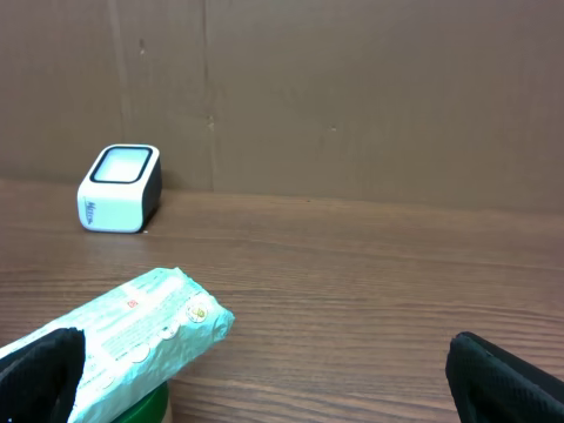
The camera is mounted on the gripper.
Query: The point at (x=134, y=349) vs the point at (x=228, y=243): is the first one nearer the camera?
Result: yes
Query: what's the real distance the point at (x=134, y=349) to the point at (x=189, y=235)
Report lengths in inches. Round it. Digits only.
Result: 13
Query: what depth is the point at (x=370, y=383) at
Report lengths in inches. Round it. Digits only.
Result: 12
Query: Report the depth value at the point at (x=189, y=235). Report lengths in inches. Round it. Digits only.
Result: 20
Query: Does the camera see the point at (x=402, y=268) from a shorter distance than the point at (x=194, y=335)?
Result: no
